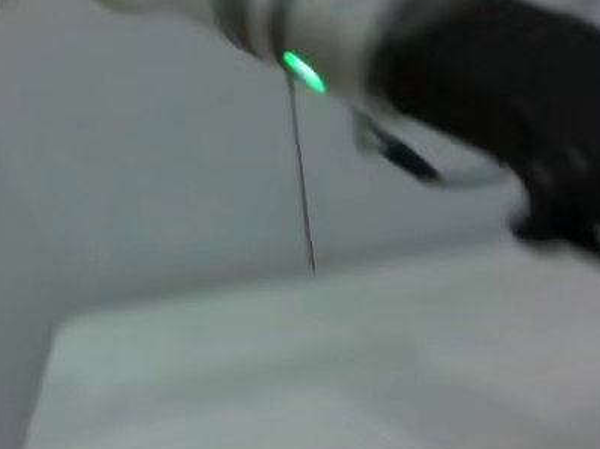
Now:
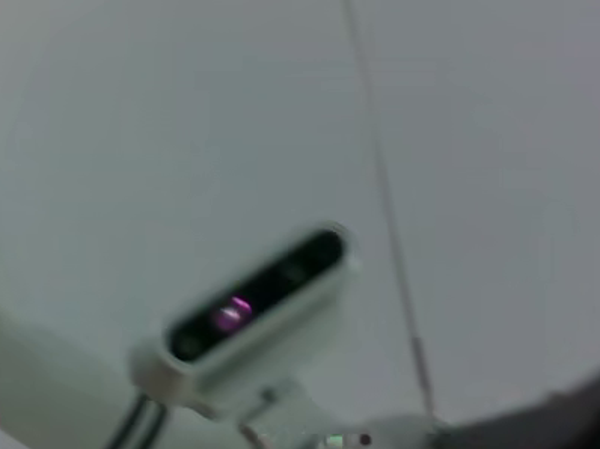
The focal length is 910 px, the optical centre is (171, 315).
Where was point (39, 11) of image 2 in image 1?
out of view
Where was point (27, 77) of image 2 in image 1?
out of view
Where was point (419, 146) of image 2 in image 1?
out of view
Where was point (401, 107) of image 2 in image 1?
out of view
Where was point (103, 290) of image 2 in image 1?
out of view
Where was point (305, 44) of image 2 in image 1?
out of view
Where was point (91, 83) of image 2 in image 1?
out of view
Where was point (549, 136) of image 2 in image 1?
out of view
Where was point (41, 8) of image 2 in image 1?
out of view
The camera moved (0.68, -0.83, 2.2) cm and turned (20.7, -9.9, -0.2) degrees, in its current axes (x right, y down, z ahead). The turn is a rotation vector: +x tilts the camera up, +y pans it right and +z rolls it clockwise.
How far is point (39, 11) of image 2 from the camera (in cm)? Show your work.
In image 1: out of view, so can't triangulate
Estimated depth ~ 73.9 cm
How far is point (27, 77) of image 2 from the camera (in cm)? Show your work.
In image 1: out of view, so can't triangulate
Estimated depth ~ 74.3 cm
